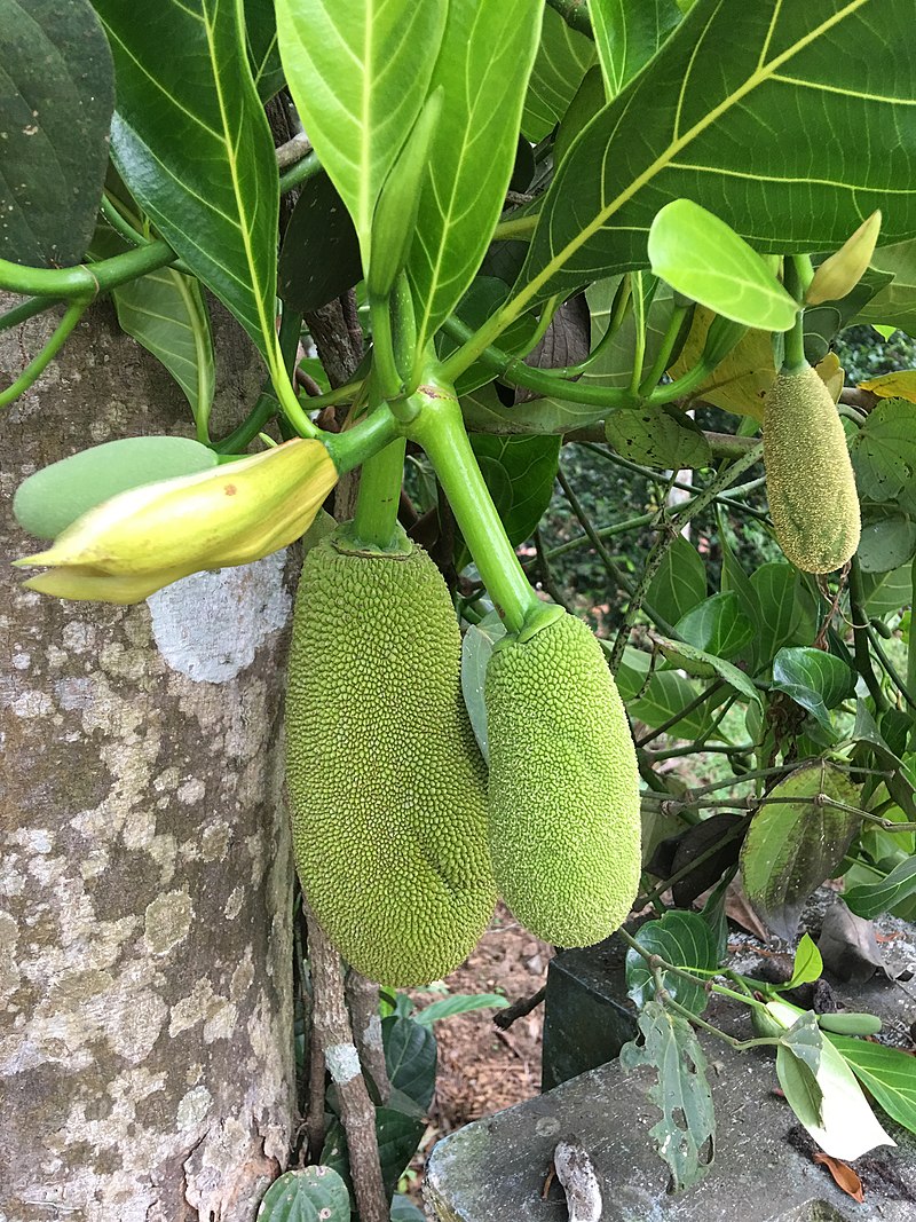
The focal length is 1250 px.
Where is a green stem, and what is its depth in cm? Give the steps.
Location: (471, 503)
Endpoints: (421, 387), (522, 627)
Span in the image = √((522 - 421)² + (627 - 387)²) = 260 px
True span ≈ 10.2 cm
Depth = focal length · true span / span in the image = 1250 · 10.2 / 260 = 49.0 cm
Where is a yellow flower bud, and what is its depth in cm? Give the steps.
Location: (188, 526)
Endpoints: (28, 584), (334, 472)
Span in the image = √((334 - 28)² + (584 - 472)²) = 326 px
True span ≈ 10.1 cm
Depth = focal length · true span / span in the image = 1250 · 10.1 / 326 = 38.7 cm
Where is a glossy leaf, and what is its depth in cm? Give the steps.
Location: (677, 1093)
Endpoints: (655, 1002), (696, 1181)
Span in the image = √((696 - 655)² + (1181 - 1002)²) = 184 px
True span ≈ 10.0 cm
Depth = focal length · true span / span in the image = 1250 · 10.0 / 184 = 67.9 cm
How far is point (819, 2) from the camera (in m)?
0.400
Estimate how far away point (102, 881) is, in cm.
59.5
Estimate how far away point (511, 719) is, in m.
0.477
